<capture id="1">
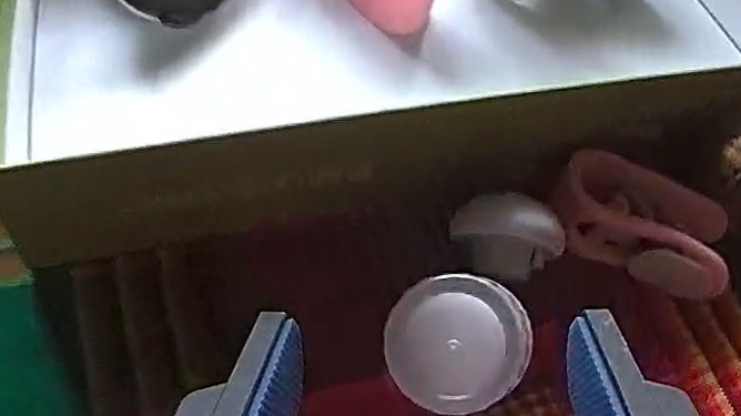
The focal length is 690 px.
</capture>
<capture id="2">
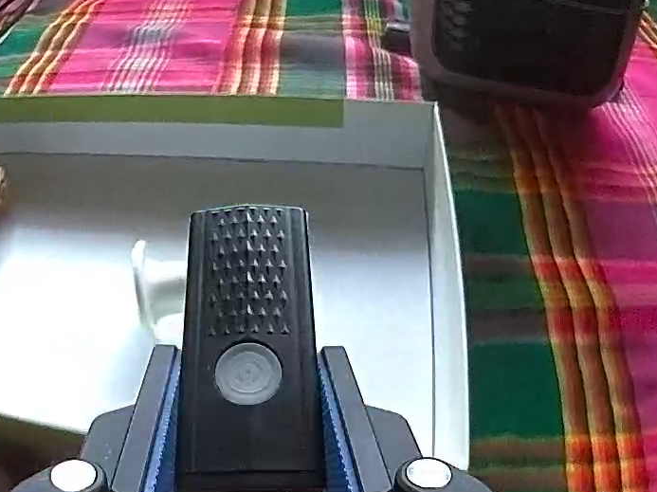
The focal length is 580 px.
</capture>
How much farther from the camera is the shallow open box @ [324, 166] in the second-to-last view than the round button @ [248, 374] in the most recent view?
3.1 centimeters
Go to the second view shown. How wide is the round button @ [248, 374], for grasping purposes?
1.3 centimeters
